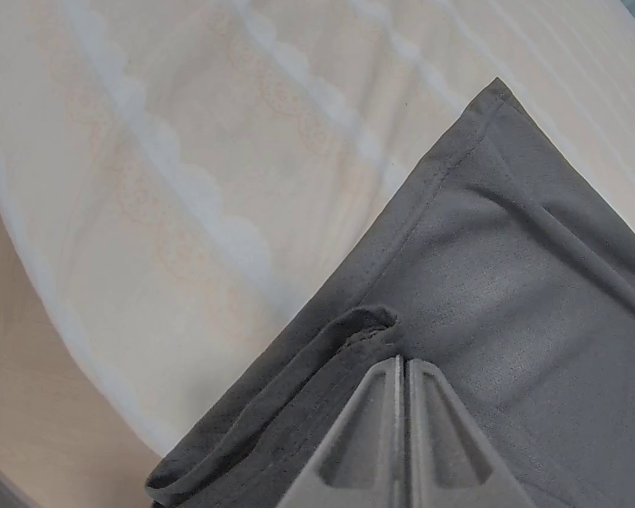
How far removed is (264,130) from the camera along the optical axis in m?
0.137

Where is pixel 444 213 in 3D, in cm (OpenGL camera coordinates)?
(6.0, 1.9, -13.9)

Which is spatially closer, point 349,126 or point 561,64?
point 349,126

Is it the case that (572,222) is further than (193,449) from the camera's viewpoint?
Yes

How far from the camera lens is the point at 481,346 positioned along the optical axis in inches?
5.15

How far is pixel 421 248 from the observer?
0.442 feet

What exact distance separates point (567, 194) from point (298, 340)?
17.7 centimetres

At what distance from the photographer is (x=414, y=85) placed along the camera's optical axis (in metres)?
0.161

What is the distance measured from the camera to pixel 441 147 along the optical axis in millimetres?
143

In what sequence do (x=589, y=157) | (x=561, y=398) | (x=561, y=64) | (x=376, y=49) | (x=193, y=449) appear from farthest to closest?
1. (x=561, y=64)
2. (x=589, y=157)
3. (x=376, y=49)
4. (x=561, y=398)
5. (x=193, y=449)

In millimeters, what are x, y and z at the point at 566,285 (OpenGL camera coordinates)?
(146, -24, -149)

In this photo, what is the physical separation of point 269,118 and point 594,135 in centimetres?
28.8

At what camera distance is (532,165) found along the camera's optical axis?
15.4 cm

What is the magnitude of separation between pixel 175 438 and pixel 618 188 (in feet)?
1.165

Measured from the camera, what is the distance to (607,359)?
0.471ft

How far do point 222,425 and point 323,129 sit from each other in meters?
0.128

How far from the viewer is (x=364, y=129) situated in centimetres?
14.7

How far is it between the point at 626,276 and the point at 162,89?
309 mm

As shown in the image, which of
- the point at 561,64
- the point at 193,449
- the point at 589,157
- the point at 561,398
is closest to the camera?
the point at 193,449

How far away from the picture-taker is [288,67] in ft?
0.476

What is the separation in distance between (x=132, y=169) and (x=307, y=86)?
89mm

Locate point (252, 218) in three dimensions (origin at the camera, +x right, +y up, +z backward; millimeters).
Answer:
(-26, 14, -129)

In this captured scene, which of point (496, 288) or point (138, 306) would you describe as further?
point (496, 288)
